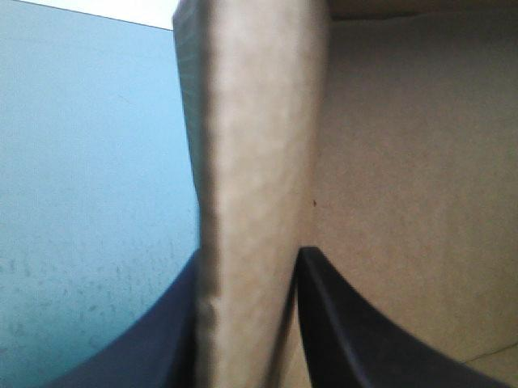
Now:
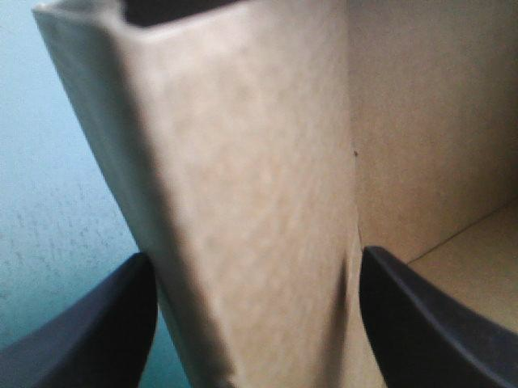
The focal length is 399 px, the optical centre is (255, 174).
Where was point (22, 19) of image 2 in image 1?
[138, 92]
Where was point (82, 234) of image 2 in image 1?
hidden
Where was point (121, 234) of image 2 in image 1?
hidden
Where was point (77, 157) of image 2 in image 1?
[171, 217]
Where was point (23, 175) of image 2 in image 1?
[125, 231]
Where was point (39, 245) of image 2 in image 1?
[132, 299]
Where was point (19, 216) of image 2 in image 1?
[118, 269]
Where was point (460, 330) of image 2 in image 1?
on the gripper
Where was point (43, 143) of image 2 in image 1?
[144, 202]
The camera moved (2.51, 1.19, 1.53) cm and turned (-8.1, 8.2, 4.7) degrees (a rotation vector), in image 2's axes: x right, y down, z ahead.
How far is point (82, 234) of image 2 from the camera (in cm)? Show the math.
Same point in image 1: hidden, so can't triangulate
Depth by eye ~ 33.8 cm
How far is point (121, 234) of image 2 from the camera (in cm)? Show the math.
Same point in image 1: hidden, so can't triangulate
Depth by eye ~ 35.9 cm
